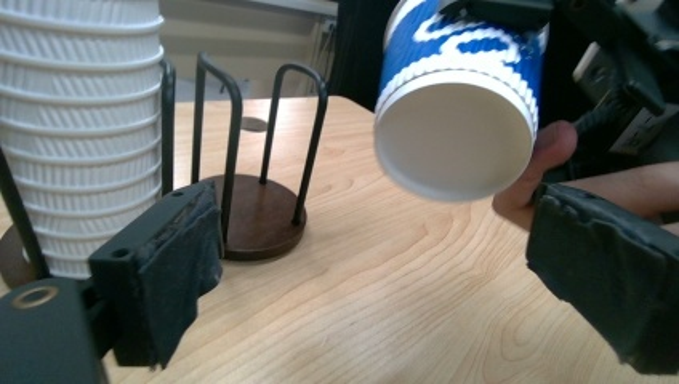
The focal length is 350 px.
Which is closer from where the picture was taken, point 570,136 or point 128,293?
point 128,293

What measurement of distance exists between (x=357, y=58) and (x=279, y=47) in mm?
478

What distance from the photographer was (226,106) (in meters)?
0.503

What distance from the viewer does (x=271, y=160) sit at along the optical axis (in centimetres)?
39.9

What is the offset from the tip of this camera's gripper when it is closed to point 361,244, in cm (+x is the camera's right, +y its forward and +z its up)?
(1.0, 19.9, -3.9)

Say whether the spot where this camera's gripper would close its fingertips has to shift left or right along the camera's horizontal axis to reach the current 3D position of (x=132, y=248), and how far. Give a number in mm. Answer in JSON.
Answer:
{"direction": "left", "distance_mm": 47}

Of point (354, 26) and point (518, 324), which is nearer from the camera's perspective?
point (518, 324)

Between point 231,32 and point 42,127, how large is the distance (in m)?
1.600

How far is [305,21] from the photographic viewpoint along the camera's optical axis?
5.694ft

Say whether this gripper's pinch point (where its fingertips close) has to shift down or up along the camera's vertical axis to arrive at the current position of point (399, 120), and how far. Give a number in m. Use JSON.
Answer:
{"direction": "up", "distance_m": 0.033}

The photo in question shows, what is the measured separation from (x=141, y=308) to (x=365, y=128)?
0.524 meters

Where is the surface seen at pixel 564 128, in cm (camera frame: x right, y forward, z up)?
(9.1, 14.0, 2.6)

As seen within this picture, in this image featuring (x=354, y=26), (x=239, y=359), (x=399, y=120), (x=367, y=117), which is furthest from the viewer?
(x=354, y=26)

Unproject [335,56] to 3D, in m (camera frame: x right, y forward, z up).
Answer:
(-0.018, 1.535, 0.600)

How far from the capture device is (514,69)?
0.376ft

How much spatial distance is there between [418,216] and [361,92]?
130.6cm

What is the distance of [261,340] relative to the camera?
0.211 metres

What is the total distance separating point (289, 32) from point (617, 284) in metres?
1.866

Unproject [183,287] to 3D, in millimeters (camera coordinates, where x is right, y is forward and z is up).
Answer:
(-34, 74, -20)

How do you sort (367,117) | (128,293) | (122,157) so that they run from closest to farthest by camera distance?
(128,293), (122,157), (367,117)

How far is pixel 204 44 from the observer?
1.502 metres

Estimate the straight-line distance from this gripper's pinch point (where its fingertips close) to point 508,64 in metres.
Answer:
0.068

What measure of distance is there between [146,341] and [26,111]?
14.4 centimetres

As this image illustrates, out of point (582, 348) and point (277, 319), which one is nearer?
point (277, 319)

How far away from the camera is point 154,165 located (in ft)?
0.658

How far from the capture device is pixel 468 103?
4.45 inches

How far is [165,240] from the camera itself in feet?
0.224
